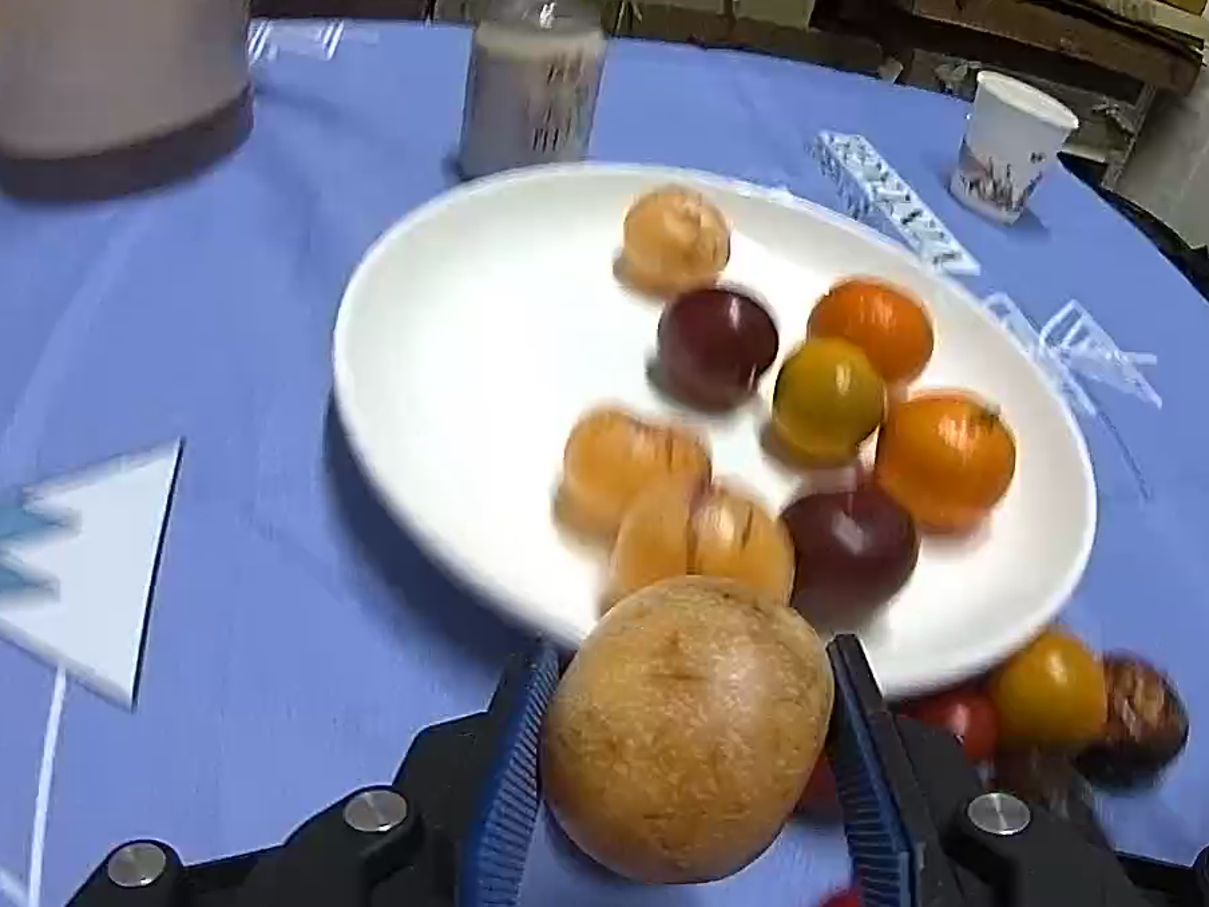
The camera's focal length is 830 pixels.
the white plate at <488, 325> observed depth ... 284 millimeters
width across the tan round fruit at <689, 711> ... 34 millimeters
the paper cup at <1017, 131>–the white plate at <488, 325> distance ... 363 millimeters
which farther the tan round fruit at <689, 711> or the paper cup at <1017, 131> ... The paper cup
